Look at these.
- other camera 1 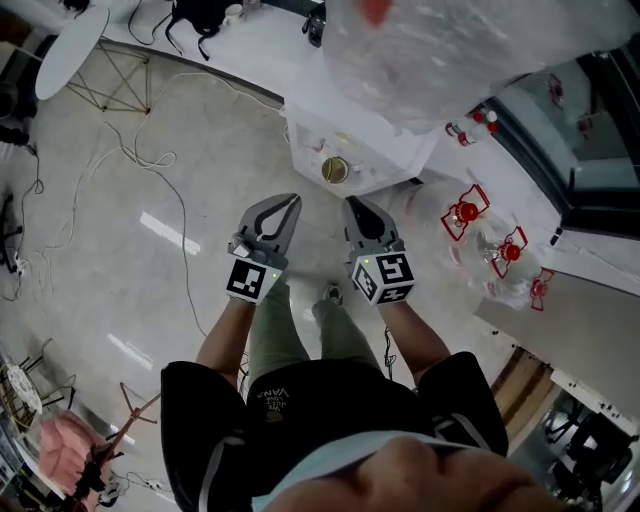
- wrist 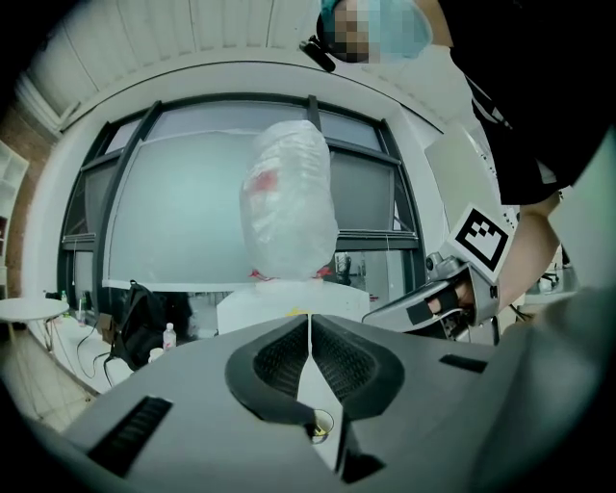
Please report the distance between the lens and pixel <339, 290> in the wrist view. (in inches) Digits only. 11.4
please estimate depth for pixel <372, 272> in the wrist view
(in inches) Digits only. 56.7
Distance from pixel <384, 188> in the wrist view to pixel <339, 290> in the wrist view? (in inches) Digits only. 56.4
